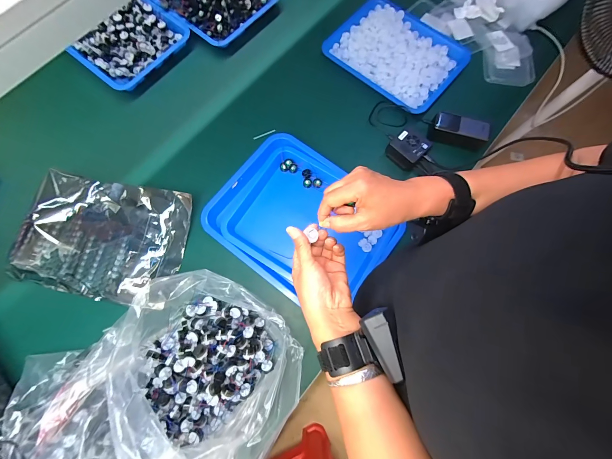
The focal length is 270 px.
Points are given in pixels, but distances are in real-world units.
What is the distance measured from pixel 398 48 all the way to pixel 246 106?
17.21 inches

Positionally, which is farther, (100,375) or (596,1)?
(596,1)

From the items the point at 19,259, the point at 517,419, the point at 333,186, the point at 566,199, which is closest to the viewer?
the point at 517,419

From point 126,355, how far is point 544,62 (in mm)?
1229

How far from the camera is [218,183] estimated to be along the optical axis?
2.579 feet

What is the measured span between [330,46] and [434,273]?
68.3 centimetres

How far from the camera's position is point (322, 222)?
35.5cm

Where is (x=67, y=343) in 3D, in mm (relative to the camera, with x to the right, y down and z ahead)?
(-573, 274, 652)

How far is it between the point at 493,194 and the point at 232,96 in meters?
0.756

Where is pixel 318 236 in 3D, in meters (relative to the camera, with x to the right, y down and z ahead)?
(0.017, 0.010, 0.369)

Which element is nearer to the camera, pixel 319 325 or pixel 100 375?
pixel 319 325

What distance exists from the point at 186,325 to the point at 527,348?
21.15 inches

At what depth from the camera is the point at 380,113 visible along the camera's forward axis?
689 millimetres

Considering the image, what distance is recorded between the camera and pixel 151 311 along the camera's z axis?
1.822ft

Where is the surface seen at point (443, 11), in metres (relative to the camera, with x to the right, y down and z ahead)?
(0.382, -0.604, 0.751)

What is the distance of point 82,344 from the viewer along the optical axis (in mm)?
672

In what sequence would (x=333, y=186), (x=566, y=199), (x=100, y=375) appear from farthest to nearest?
(x=100, y=375) → (x=333, y=186) → (x=566, y=199)

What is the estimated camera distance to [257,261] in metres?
0.575

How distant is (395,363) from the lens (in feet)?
0.891

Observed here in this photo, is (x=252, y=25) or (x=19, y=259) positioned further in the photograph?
(x=252, y=25)

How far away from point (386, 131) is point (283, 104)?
0.318 m

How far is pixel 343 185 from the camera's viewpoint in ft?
1.080

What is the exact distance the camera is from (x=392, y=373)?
27.3cm
